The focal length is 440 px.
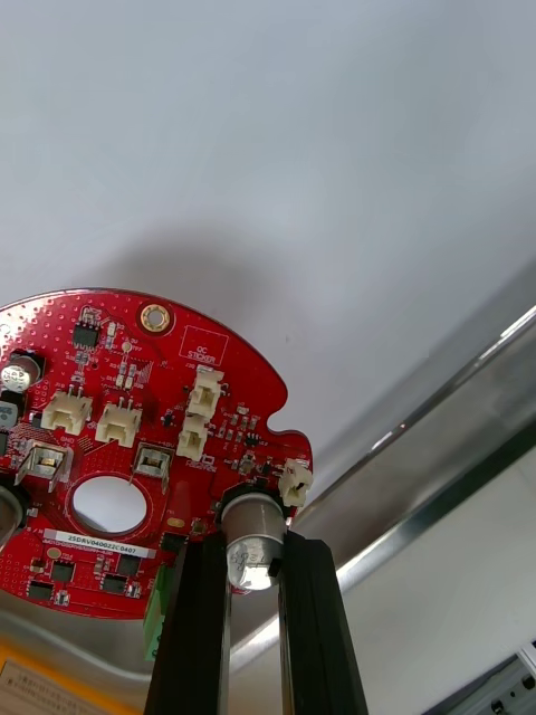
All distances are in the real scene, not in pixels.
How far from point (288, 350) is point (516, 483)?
0.118m

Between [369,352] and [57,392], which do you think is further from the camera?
[369,352]

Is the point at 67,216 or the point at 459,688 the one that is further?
the point at 459,688

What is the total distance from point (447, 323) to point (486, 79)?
0.230 ft

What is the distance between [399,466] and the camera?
145mm

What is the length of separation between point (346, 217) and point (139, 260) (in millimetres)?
61

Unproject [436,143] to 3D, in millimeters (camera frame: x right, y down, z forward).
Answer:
(51, -58, 123)

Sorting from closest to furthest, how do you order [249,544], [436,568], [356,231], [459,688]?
[249,544] < [356,231] < [436,568] < [459,688]

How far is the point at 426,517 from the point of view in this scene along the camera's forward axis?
13.3 cm

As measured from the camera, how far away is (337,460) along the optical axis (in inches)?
6.16

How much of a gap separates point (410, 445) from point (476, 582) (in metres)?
0.100

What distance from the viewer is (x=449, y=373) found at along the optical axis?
5.91 inches

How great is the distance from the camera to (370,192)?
12.6cm

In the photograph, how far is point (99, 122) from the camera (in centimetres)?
11.1

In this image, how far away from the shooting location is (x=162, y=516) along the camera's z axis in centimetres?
12.2

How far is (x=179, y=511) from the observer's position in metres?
0.122

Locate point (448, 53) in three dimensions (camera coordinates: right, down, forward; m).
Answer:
(0.051, -0.078, 0.116)
